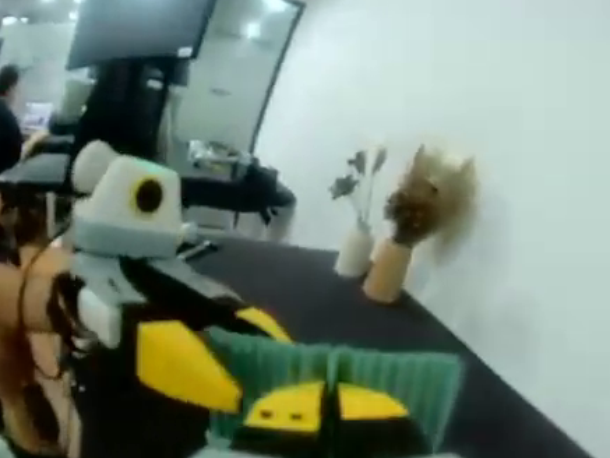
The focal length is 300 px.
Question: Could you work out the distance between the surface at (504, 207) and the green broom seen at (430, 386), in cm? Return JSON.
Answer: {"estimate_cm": 55.0}

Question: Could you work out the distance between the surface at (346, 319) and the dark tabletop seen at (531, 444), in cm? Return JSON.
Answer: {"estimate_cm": 41.4}

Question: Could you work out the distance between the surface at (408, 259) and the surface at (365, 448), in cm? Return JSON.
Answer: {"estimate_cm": 57.9}

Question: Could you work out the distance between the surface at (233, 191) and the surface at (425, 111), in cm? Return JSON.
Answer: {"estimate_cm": 92.3}

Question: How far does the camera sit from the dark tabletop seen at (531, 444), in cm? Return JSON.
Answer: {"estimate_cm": 25.4}

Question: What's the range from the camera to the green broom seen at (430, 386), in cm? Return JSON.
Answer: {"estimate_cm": 9.5}

